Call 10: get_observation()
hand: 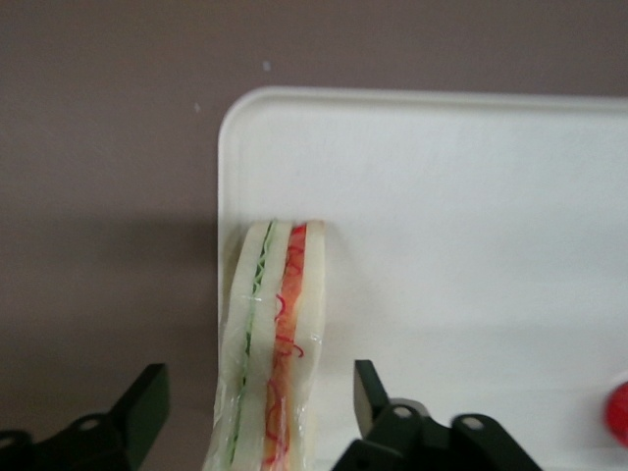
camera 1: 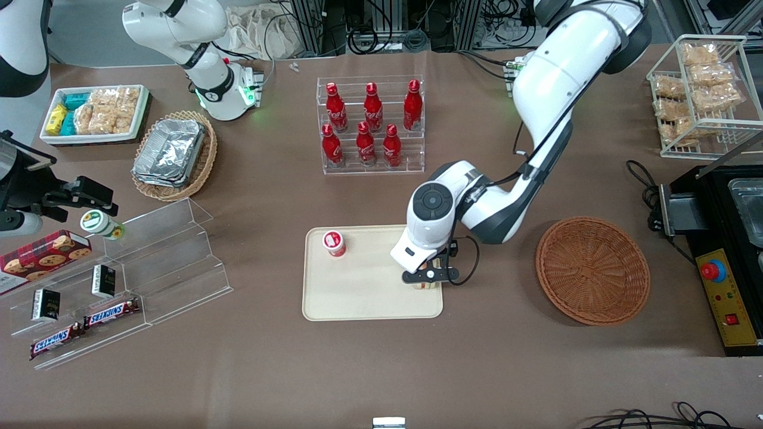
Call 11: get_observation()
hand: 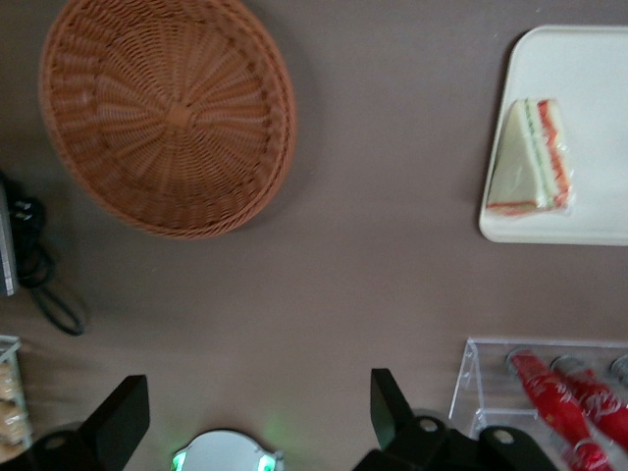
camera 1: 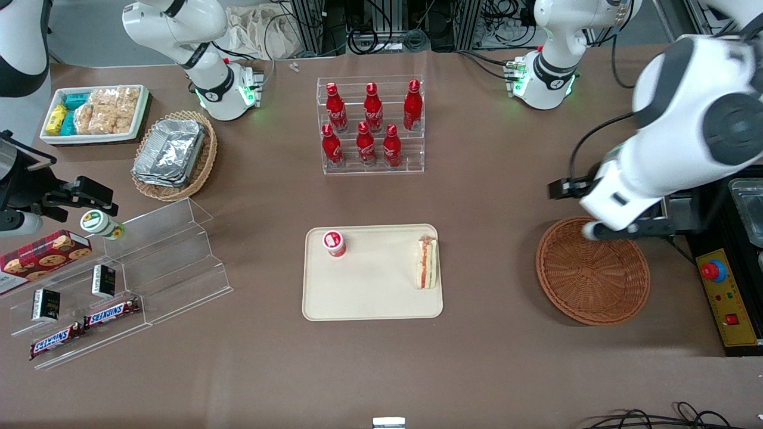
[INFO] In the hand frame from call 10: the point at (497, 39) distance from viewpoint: 23.3 centimetres.
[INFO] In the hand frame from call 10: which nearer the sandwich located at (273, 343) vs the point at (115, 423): The point at (115, 423).
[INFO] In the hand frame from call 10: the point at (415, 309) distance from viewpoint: 25.0 centimetres.
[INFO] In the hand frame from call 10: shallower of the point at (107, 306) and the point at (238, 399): The point at (238, 399).
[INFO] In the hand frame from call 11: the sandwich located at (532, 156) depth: 44.3 centimetres.
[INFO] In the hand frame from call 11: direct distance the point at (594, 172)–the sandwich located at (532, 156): 13.1 centimetres.
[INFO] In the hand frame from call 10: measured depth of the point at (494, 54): 23.4 centimetres.
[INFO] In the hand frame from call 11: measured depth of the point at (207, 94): 46.6 centimetres.
